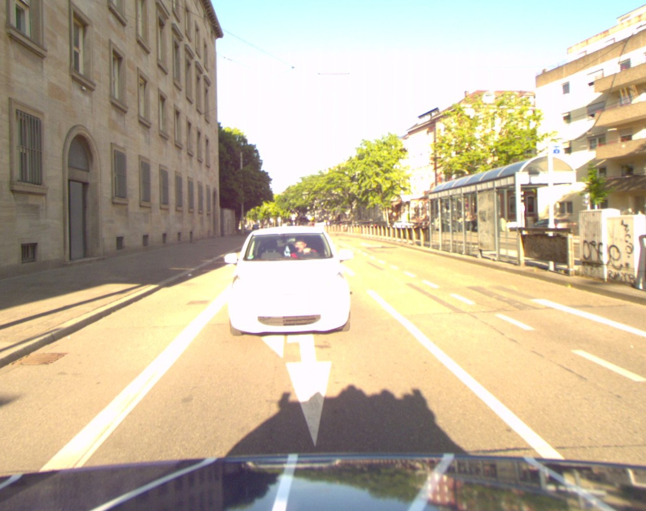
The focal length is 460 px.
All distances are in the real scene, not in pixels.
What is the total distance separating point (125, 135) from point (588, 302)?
1810 cm

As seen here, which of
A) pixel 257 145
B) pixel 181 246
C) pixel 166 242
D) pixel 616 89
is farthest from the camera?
pixel 257 145

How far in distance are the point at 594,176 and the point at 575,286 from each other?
31383 millimetres

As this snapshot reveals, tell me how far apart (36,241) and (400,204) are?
228ft

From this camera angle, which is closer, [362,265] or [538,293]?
[538,293]

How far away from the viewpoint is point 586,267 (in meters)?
10.2

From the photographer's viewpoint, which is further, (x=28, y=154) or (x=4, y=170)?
(x=28, y=154)

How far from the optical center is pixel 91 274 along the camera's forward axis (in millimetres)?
13598

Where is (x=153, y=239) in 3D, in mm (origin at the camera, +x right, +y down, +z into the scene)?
(-8784, -846, 23207)

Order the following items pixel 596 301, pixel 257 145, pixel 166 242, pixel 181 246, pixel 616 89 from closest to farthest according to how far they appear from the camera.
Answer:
1. pixel 596 301
2. pixel 166 242
3. pixel 181 246
4. pixel 616 89
5. pixel 257 145

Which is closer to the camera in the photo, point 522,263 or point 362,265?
point 522,263

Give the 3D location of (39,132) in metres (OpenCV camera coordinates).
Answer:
(-8.18, -3.54, 12.56)

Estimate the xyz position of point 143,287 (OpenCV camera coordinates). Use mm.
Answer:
(-4640, 795, 11640)

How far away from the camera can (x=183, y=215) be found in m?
29.4

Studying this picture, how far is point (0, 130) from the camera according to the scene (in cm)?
1099

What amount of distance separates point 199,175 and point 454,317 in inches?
1179

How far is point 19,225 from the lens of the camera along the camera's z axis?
38.9 ft

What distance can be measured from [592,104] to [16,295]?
45.6m

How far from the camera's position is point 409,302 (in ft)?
30.4

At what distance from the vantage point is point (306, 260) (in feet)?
23.7

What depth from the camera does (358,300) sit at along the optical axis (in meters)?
9.67

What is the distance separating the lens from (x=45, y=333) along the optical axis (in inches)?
269

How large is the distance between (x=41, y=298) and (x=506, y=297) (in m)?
9.74
